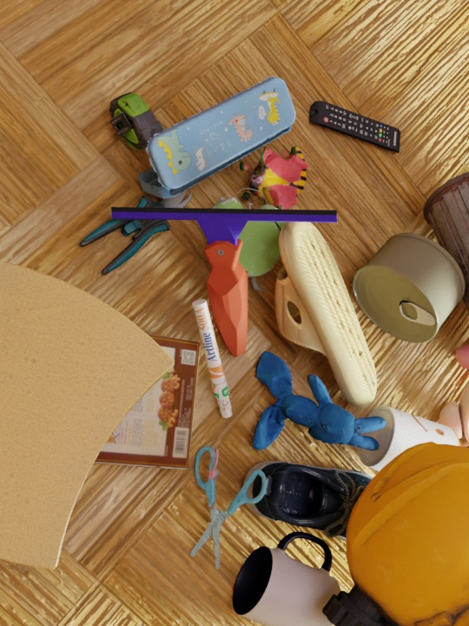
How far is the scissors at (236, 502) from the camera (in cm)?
88.3
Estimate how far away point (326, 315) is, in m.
0.943
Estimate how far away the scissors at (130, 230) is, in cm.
91.0
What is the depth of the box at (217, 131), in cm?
93.4
